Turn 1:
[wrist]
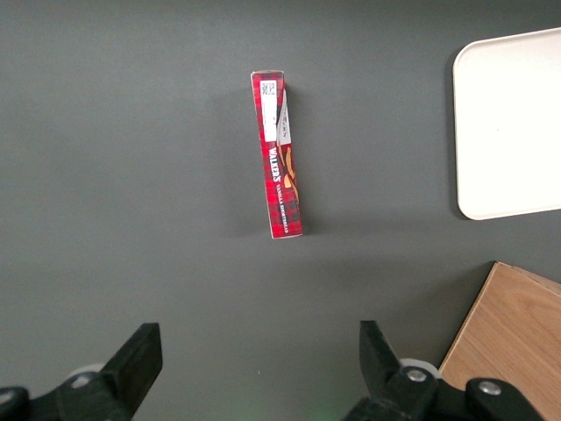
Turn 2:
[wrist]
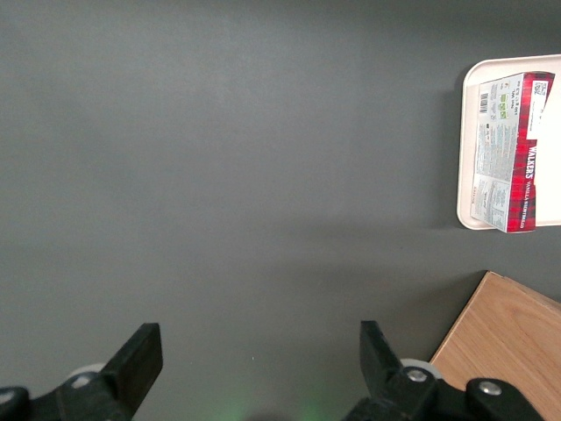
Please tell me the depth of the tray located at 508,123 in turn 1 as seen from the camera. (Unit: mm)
508 mm.
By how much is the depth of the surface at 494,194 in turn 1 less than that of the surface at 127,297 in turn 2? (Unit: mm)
92 mm.
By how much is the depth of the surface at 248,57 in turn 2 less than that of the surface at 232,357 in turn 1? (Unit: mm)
89 mm.
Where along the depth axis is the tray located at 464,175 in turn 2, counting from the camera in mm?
552 mm.
